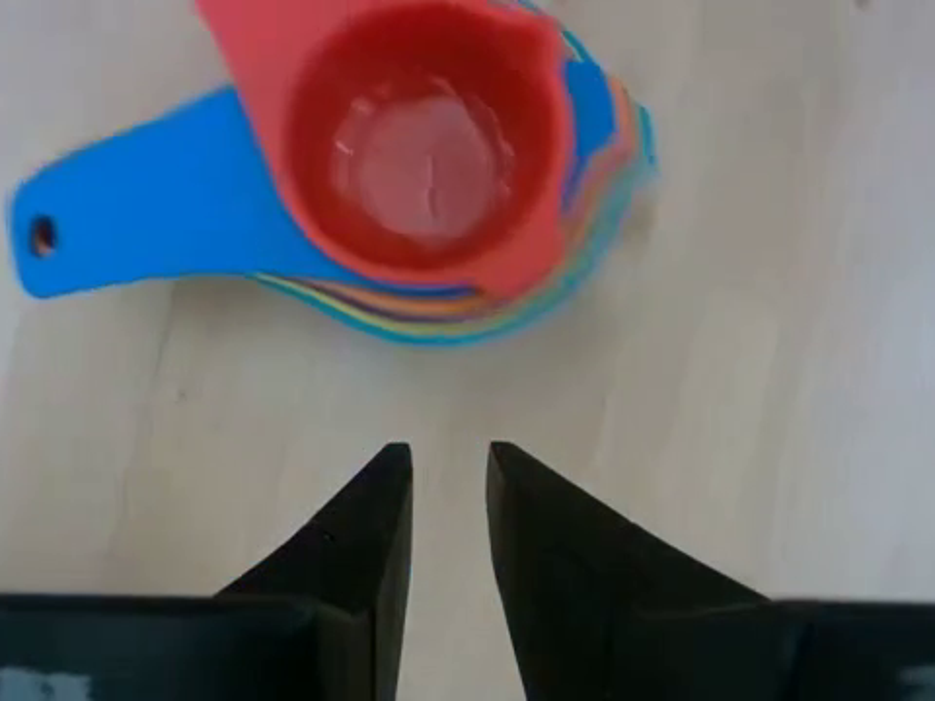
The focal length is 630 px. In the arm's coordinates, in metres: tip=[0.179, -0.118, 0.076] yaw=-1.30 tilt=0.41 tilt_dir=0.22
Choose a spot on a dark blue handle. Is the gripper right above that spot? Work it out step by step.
Dark blue handle: pixel (129, 205)
Going straight down, the gripper lands at: (414, 437)
Gap right in the picture ≈ -0.068 m
Gap up in the picture ≈ 0.055 m
Picture right, in the arm's axes = (cos(yaw), sin(yaw)) = (cos(-1.30), sin(-1.30)) = (0.267, -0.964)
Picture up, in the arm's axes = (-sin(yaw), cos(yaw)) = (0.964, 0.267)
Move = gap right × picture right + gap up × picture up = -0.068 × (0.267, -0.964) + 0.055 × (0.964, 0.267) = (0.035, 0.080) m
Target = tip + move = (0.179, -0.118) + (0.035, 0.080) = (0.214, -0.038) m
Distance to move = √(0.035² + 0.080²) = 0.087 m
Lined up (within 0.02 m)? 0.087 ≥ 0.02, so no
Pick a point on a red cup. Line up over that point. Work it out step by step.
Red cup: pixel (431, 147)
Going straight down, the gripper lands at: (414, 437)
Gap right in the picture ≈ 0.001 m
Gap up in the picture ≈ 0.071 m
Picture right, in the arm's axes = (cos(yaw), sin(yaw)) = (cos(-1.30), sin(-1.30)) = (0.267, -0.964)
Picture up, in the arm's axes = (-sin(yaw), cos(yaw)) = (0.964, 0.267)
Move = gap right × picture right + gap up × picture up = 0.001 × (0.267, -0.964) + 0.071 × (0.964, 0.267) = (0.069, 0.018) m
Target = tip + move = (0.179, -0.118) + (0.069, 0.018) = (0.248, -0.100) m
Distance to move = √(0.069² + 0.018²) = 0.071 m
Lined up before the move (within 0.02 m)? 0.071 ≥ 0.02, so no
